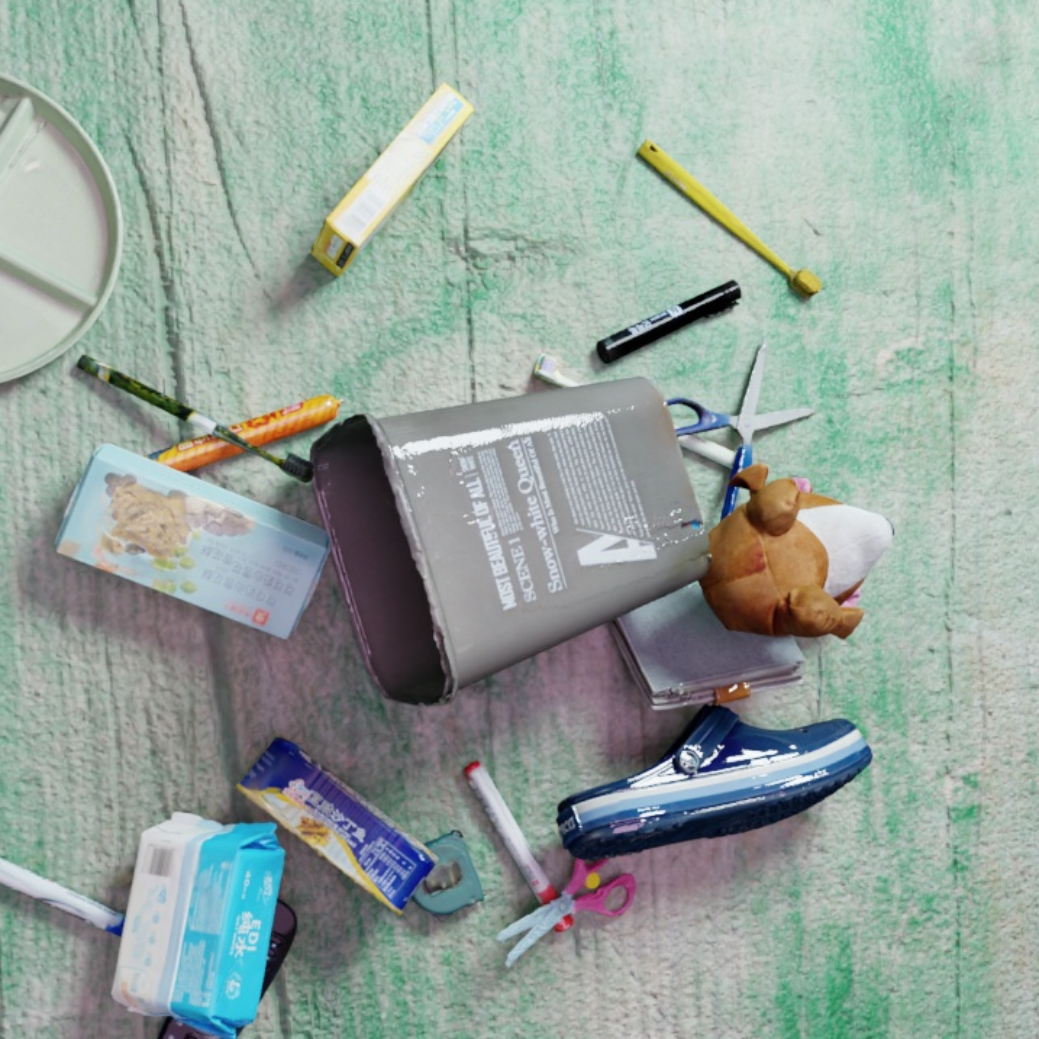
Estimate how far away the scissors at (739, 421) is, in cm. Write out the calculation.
Edges: (668, 405), (765, 348)
True size across the view ≈ 9.0 cm
Size in the image = sqrt((765 - 668)^2 + (405 - 348)^2) = 113 px
Focal length ≈ 1330 px
Depth = focal length * true size / size in the image = 1330 * 9.0 / 113 = 105.9 cm
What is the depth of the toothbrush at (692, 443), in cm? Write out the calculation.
Edges: (534, 362), (732, 464)
True size across the view ≈ 17.6 cm
Size in the image = sqrt((732 - 534)^2 + (464 - 362)^2) = 223 px
Depth = focal length * true size / size in the image = 1330 * 17.6 / 223 = 105.0 cm
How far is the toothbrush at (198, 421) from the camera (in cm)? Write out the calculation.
Edges: (78, 361), (312, 475)
True size across the view ≈ 18.5 cm
Size in the image = sqrt((312 - 78)^2 + (475 - 361)^2) = 260 px
Depth = focal length * true size / size in the image = 1330 * 18.5 / 260 = 94.6 cm
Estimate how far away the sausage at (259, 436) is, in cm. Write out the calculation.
Edges: (159, 462), (340, 401)
True size across the view ≈ 13.9 cm
Size in the image = sqrt((340 - 159)^2 + (462 - 401)^2) = 191 px
Depth = focal length * true size / size in the image = 1330 * 13.9 / 191 = 96.8 cm
